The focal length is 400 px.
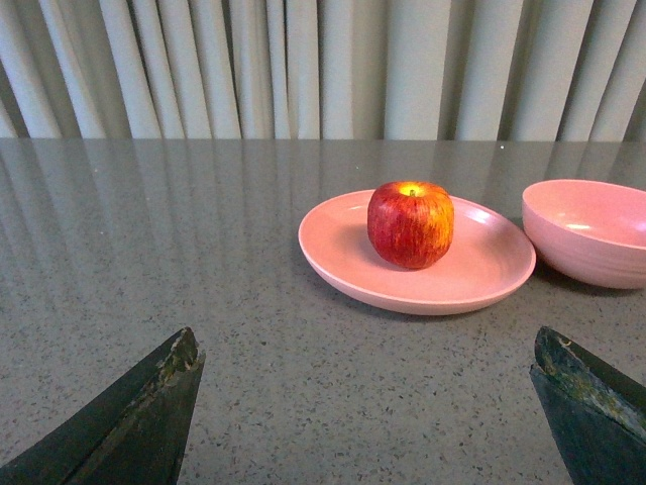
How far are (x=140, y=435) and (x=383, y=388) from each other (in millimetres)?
178

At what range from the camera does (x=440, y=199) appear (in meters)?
0.304

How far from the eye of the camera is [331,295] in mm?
308

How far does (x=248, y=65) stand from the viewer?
646 millimetres

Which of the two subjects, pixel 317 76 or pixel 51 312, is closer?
pixel 51 312

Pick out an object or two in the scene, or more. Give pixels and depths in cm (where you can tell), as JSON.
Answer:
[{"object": "bowl", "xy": [590, 232]}, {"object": "plate", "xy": [343, 254], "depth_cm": 35.2}, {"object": "apple", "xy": [411, 223], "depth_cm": 29.5}]

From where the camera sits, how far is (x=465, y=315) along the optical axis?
28.8 centimetres

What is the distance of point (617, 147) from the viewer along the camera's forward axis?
0.687 meters

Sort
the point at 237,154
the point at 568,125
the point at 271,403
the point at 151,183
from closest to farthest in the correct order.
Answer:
the point at 271,403
the point at 151,183
the point at 237,154
the point at 568,125

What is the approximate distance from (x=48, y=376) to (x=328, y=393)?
166 millimetres

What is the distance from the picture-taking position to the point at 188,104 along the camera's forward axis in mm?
680

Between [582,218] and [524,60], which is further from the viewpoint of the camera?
[524,60]

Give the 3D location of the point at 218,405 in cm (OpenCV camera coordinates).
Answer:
(-5.7, 8.6, 22.0)

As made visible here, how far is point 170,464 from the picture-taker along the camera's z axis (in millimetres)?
85

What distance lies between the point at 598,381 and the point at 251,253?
1.018 ft

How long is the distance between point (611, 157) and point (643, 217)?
345 mm

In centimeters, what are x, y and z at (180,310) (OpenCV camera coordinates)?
(-10.4, 4.5, 29.2)

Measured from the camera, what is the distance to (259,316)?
0.286m
